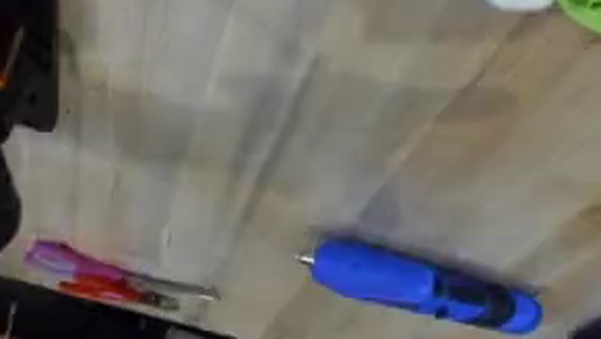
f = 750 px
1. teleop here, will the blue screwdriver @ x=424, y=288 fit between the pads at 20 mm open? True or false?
False
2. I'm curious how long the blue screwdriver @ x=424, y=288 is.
216 mm
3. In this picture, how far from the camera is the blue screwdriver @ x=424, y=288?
633 mm
